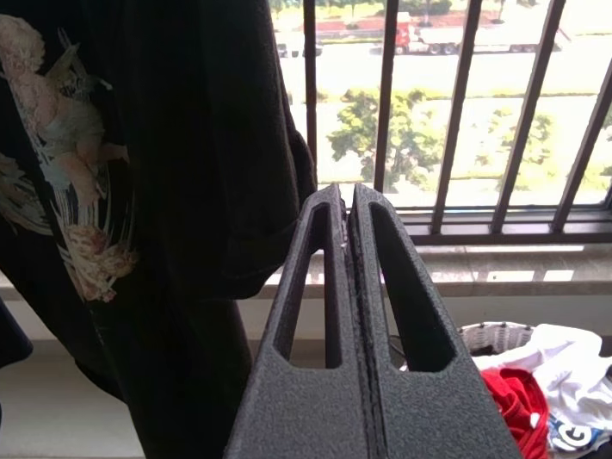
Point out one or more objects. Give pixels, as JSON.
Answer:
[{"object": "black printed T-shirt", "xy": [2, 166]}]

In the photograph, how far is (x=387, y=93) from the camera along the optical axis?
3.118ft

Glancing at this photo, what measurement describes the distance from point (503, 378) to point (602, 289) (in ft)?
1.447

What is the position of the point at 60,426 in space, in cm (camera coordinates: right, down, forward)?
(-55.0, 43.9, 123.2)

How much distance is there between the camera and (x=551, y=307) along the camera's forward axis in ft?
3.939

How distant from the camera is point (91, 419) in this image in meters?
1.242

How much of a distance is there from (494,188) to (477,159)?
89 millimetres

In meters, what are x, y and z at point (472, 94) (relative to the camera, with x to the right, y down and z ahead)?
(0.290, -0.238, 0.985)

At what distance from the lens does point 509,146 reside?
1.070 meters

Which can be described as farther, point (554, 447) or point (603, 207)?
point (603, 207)

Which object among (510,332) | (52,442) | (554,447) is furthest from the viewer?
(52,442)

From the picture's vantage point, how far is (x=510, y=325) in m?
0.988

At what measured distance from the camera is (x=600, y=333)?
127.5 cm

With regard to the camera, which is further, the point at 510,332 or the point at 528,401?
the point at 510,332

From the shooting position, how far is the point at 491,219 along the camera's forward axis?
117.3cm

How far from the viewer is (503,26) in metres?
0.896

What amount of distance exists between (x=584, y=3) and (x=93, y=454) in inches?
49.57

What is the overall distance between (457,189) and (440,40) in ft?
1.116
